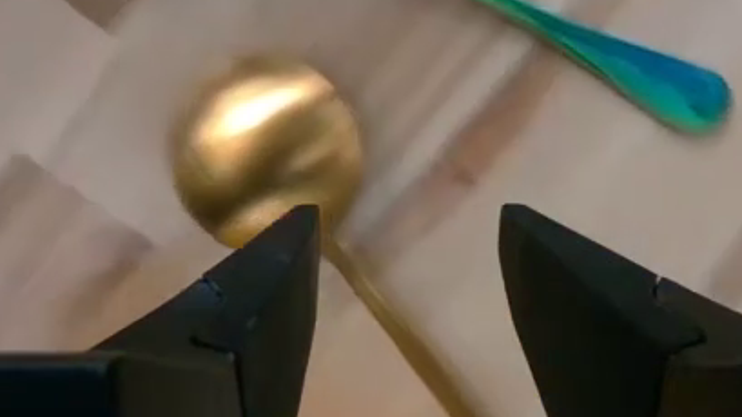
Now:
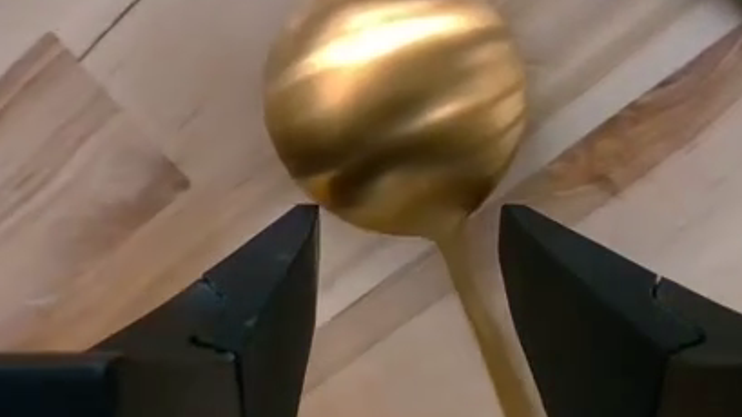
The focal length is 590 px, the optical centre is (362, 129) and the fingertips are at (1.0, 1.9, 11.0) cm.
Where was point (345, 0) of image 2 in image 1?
[221, 88]
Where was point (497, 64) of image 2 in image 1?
[339, 114]
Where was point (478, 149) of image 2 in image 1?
[339, 179]
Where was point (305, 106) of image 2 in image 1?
[207, 174]
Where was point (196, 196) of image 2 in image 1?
[159, 254]
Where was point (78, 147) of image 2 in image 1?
[59, 237]
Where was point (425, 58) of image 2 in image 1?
[289, 120]
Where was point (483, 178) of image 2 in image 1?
[344, 201]
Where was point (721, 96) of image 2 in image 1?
[530, 100]
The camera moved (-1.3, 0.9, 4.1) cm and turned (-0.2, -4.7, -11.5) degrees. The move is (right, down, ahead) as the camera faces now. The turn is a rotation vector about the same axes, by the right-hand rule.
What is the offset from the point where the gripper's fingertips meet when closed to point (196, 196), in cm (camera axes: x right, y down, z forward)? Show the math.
Same point in image 1: (159, 254)
Lens distortion: small, but the shift is too small to rely on once the turn is undone
Depth ≈ 13.1 cm
Right of the camera = (x - centre x) × depth / focal length = (196 - 362) × 13.1 / 590 = -3.7 cm
Down from the camera = (y - centre y) × depth / focal length = (196 - 129) × 13.1 / 590 = 1.5 cm
Offset = (right, down, depth) - fingertips = (-3.7, 1.5, 13.1) - (1.0, 1.9, 11.0) = (-4.7, -0.4, 2.1) cm
Would closing now pinch that exact spot? no
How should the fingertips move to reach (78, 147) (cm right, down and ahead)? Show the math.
Same point in image 1: (59, 237)
Lens distortion: small
Corrected for the turn = (59, 237) rotated by (0.2, 4.7, 11.5) degrees = (103, 175)
Parallax in y = 175 - 147 = 28 px
Pixels from centre = 175 - 129 = 46 px
Depth = (focal length × move down - pixels from centre × move ahead) / parallax = (590 × 0.9 - 46 × 4.1) / 28 = (531 - 188.6) / 28 = 342.4 / 28 = 12.2 cm
Right of the camera = (x - centre x) × depth / focal length = (78 - 362) × 12.2 / 590 = -5.9 cm
Down from the camera = (y - centre y) × depth / focal length = (147 - 129) × 12.2 / 590 = 0.4 cm
Offset = (right, down, depth) - fingertips = (-5.9, 0.4, 12.2) - (1.0, 1.9, 11.0) = (-6.9, -1.5, 1.2) cm
Would closing now pinch that exact spot? no
